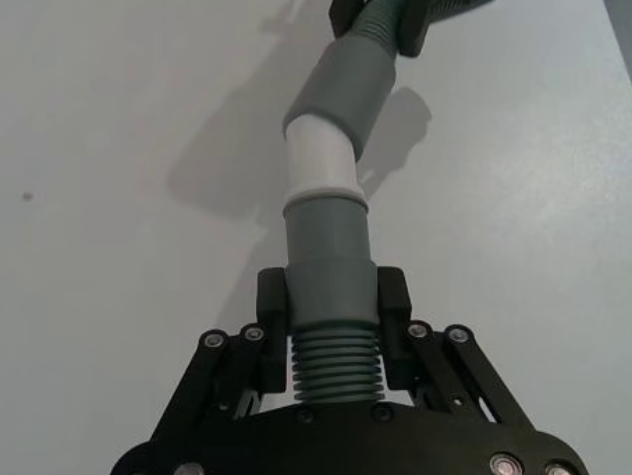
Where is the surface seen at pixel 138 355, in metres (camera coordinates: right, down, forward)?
(-0.077, 0.051, 0.237)

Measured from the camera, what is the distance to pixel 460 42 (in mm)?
312

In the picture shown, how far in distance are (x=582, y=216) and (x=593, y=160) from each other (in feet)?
0.113

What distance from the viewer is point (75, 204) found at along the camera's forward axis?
270mm

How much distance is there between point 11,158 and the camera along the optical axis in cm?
28.1

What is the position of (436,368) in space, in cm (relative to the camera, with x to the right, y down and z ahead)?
(3.0, 3.3, 14.0)

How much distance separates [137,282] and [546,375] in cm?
18.5

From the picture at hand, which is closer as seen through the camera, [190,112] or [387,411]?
[387,411]

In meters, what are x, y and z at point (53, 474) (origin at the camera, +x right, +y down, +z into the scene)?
(-0.103, 0.092, 0.213)

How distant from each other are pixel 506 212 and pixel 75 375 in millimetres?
208

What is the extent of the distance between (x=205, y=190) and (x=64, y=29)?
0.481 ft

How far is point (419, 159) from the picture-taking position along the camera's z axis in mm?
276

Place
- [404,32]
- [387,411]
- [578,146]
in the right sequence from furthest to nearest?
[578,146] → [404,32] → [387,411]

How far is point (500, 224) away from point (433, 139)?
56 mm

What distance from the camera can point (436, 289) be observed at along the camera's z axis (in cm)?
24.5

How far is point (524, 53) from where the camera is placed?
309mm

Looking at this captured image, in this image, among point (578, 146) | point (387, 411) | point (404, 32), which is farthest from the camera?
point (578, 146)

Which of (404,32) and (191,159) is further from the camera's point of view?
(191,159)

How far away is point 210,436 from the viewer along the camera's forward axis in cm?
11.2

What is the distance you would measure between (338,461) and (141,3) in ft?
1.047

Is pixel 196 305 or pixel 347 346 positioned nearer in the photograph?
pixel 347 346

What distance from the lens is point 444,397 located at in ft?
0.432

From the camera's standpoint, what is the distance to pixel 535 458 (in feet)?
0.348
